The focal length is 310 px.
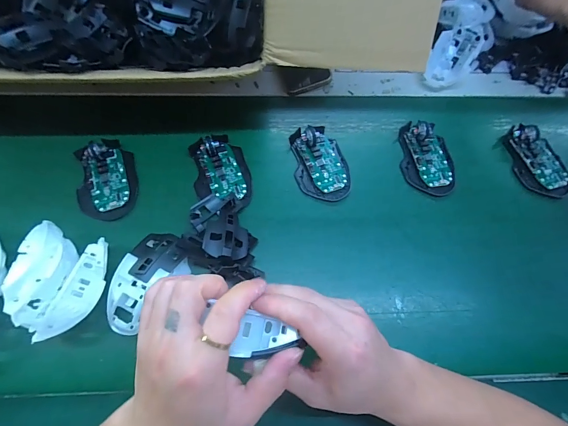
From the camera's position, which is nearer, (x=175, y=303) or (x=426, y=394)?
(x=175, y=303)

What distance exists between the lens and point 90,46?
32.9cm

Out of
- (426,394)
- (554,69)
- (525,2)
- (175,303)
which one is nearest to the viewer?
(175,303)

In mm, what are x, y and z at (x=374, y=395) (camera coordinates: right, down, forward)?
(73, 147, 254)

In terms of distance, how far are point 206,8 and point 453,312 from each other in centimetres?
45.3

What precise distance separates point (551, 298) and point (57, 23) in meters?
0.71

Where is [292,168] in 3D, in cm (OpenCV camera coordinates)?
(1.2, -6.3, 44.2)

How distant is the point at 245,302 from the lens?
0.22 m

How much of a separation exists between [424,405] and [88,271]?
343 mm

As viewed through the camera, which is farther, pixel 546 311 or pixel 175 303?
pixel 546 311

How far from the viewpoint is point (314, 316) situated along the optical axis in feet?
0.74

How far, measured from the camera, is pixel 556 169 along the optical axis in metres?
0.44

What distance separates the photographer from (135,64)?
37.1 cm

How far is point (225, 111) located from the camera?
62.7 cm

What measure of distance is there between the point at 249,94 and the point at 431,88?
0.29 m

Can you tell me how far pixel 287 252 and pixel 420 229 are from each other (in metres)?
0.18

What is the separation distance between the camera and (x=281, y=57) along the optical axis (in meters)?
0.33

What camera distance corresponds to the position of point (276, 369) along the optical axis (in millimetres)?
228

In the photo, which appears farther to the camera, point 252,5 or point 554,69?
point 554,69

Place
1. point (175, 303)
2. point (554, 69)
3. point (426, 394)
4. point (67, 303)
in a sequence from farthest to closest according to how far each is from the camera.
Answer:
1. point (554, 69)
2. point (67, 303)
3. point (426, 394)
4. point (175, 303)

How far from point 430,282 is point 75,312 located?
1.309ft

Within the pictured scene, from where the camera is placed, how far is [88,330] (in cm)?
36.3

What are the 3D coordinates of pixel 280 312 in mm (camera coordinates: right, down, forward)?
(-2, 73, 230)
